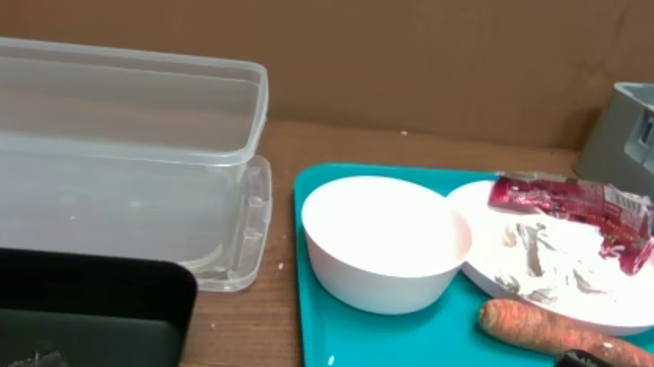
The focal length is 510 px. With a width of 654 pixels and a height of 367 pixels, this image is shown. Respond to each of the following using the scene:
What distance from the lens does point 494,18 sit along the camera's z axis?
1.841ft

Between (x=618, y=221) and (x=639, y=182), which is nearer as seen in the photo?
(x=618, y=221)

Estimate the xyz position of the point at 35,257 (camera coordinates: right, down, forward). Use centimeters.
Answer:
(-17.1, 4.4, 29.2)

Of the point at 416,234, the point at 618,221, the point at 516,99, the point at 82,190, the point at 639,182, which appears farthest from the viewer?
the point at 516,99

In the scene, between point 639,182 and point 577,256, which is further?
point 639,182

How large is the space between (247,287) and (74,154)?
0.470ft

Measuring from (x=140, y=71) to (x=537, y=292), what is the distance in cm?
36.6

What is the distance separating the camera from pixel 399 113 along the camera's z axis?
0.619 metres

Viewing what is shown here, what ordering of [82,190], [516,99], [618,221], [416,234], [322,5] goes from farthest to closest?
1. [516,99]
2. [322,5]
3. [618,221]
4. [416,234]
5. [82,190]

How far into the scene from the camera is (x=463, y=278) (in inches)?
15.28

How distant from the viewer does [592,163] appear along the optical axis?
1.848 ft

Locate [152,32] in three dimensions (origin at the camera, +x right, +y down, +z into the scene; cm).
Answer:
(-19.8, -17.2, 57.2)

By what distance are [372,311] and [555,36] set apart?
40.9 centimetres

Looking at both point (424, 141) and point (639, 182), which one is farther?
point (424, 141)

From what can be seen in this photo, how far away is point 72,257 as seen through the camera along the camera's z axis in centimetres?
29.3

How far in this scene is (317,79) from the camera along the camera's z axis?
0.598 meters

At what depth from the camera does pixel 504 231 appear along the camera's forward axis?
45.0cm

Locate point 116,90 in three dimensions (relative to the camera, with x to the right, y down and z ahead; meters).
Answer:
(-0.184, -0.082, 0.441)

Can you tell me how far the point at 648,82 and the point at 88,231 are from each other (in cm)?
61.2

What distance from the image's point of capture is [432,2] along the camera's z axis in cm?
55.3

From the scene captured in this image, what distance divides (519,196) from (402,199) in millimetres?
135

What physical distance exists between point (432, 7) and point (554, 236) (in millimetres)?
274

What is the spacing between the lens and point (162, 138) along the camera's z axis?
0.464 m
